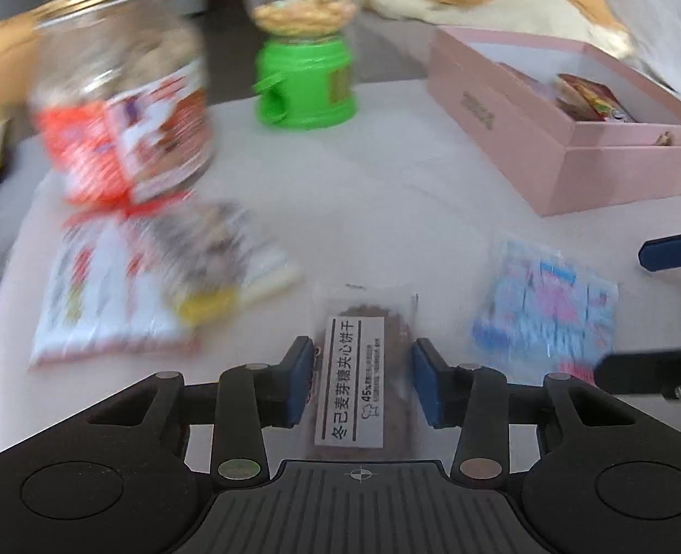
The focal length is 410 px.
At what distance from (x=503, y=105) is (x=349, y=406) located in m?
0.220

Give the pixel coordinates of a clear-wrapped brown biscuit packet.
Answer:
(358, 376)

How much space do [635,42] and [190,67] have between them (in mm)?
1100

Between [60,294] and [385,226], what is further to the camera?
[385,226]

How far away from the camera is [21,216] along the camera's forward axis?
425 mm

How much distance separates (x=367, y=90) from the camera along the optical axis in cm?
35.5

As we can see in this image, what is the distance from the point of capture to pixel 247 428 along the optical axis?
2.96 inches

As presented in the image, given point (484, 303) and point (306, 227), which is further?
point (306, 227)

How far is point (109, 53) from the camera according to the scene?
0.575 feet

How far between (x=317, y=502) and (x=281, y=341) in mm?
121

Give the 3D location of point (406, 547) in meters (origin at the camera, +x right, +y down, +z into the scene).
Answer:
(0.008, 0.037, 0.046)

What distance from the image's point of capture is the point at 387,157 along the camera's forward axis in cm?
27.4

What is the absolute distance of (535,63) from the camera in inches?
13.83

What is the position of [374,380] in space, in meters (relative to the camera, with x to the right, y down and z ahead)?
(0.012, 0.037, 0.143)

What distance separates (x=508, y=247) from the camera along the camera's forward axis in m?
0.213

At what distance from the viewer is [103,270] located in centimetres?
17.6

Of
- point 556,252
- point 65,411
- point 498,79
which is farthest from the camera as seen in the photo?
point 498,79

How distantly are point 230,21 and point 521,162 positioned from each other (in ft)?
9.555
